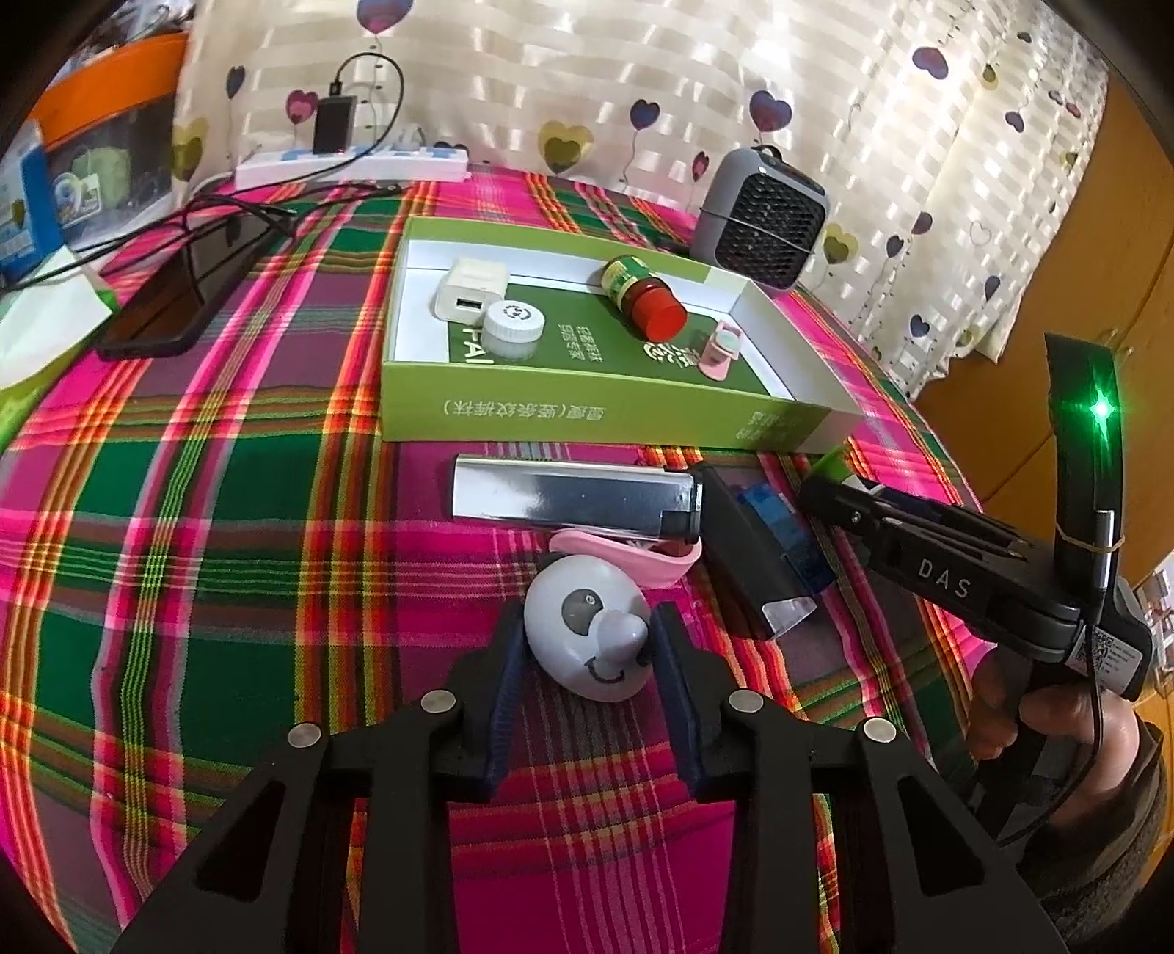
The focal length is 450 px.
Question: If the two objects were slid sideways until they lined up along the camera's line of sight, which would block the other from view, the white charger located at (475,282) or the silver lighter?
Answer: The silver lighter.

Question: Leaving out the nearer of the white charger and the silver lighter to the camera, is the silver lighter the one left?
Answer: No.

